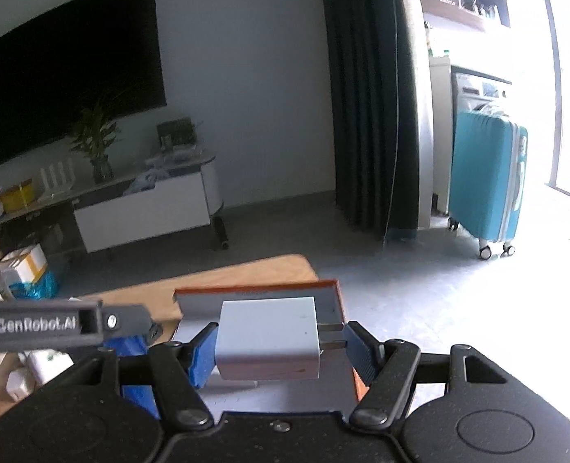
camera proximity pixel (x=332, y=161) vs pixel (x=458, y=66):
pixel (x=458, y=66)
far object pixel (x=283, y=316) vs pixel (x=372, y=197):
pixel (x=372, y=197)
pixel (x=410, y=327) depth from viewpoint:
32.4 inches
distance camera to pixel (x=243, y=369):
4.4 inches
pixel (x=370, y=305) distance from lens:
37.0 inches
